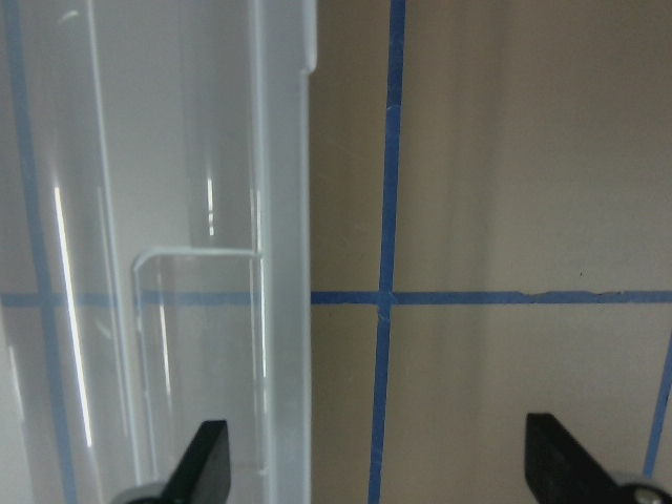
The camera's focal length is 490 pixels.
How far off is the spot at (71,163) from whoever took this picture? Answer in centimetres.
31.7 centimetres

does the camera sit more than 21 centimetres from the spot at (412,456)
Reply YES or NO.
YES

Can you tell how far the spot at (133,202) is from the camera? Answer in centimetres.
32.7 centimetres

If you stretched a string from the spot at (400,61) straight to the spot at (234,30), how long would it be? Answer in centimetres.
10.8 centimetres

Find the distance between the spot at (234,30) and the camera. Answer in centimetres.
30.7 centimetres

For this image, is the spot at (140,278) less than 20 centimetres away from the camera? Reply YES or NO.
NO

